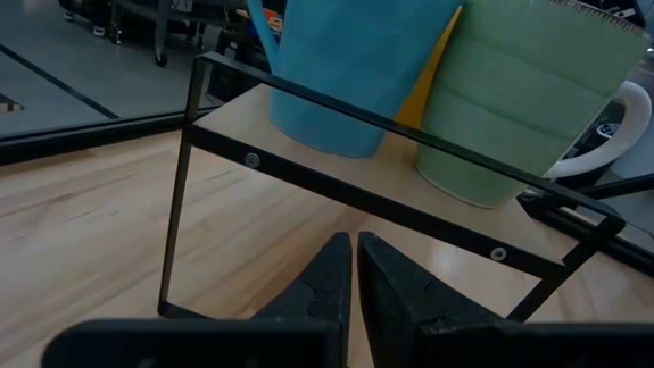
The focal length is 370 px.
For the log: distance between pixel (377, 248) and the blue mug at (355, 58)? 112 millimeters.
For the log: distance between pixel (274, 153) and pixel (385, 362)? 117 millimeters.
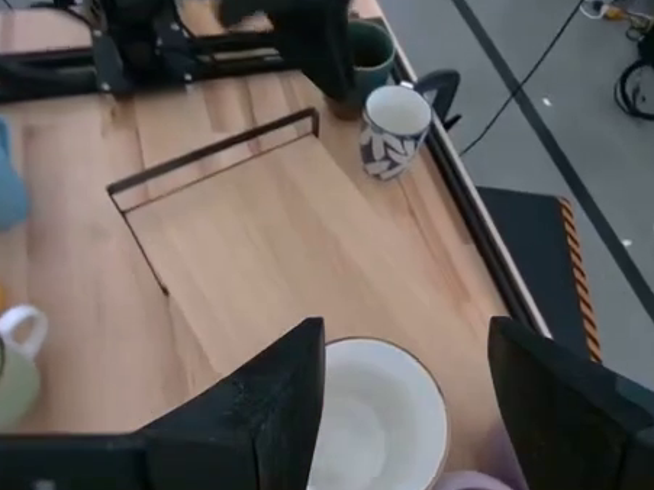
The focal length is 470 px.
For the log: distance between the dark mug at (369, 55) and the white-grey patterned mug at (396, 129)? 146 millimeters.
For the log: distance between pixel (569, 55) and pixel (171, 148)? 2224 millimeters.
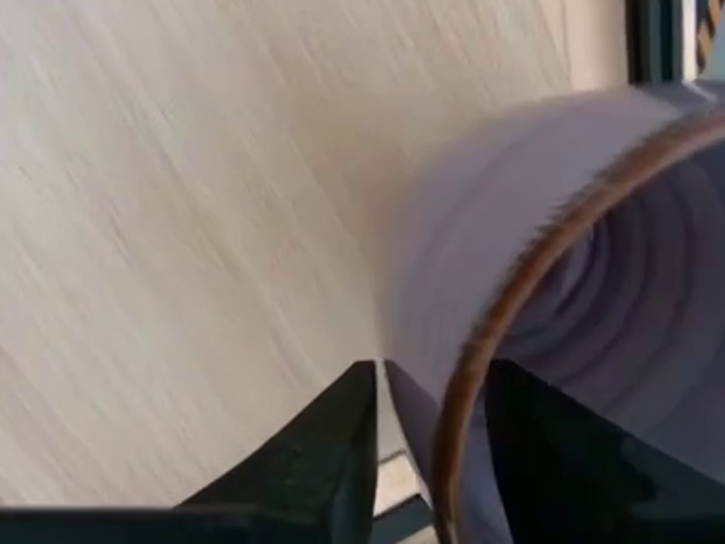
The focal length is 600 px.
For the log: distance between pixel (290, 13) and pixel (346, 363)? 94 millimeters.
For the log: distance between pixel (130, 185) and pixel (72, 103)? 23 millimeters.
